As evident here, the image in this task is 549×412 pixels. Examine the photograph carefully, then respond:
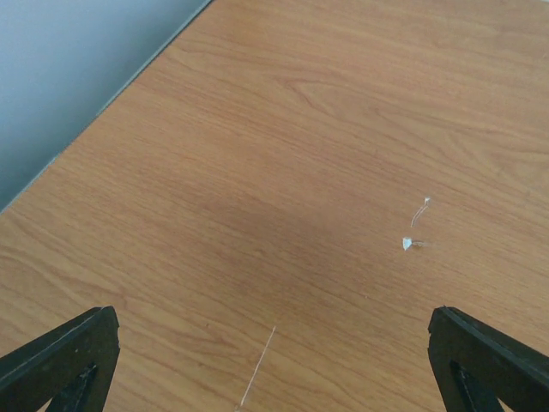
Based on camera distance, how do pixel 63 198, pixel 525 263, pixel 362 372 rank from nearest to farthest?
pixel 362 372 → pixel 525 263 → pixel 63 198

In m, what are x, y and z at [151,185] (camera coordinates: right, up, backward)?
(-0.075, 0.014, -0.209)

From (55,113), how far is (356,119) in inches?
9.29

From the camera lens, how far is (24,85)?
23.8 centimetres

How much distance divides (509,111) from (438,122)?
5.5 centimetres

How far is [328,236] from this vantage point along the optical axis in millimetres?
192

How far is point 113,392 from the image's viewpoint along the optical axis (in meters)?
0.15

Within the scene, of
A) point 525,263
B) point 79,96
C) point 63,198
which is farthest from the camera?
point 79,96

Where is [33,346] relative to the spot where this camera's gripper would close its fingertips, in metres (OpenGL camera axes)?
(-0.051, 0.005, 0.025)

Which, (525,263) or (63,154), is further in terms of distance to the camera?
(63,154)

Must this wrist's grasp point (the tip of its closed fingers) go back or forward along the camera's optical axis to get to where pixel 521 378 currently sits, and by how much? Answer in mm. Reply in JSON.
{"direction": "back", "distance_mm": 35}

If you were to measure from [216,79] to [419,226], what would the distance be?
177 millimetres

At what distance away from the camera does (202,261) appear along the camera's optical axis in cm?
18.6

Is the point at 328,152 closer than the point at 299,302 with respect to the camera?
No

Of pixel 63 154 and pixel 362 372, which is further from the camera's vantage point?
pixel 63 154

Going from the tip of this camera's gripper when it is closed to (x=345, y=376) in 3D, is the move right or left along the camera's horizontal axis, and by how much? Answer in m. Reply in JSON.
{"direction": "right", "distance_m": 0.034}

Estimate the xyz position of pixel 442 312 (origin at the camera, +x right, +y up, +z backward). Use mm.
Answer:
(45, -28, -89)

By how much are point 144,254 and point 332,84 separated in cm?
17.8

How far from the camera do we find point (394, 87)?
249mm

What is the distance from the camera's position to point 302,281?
18.0 centimetres

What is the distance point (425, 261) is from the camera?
185mm

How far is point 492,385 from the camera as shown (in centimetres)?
6.8

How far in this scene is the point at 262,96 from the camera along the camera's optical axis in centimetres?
24.5

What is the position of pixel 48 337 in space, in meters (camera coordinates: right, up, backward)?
(-0.049, -0.029, -0.073)

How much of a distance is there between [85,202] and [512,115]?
0.961 ft

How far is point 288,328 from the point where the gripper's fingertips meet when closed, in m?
0.08

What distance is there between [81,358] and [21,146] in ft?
0.80
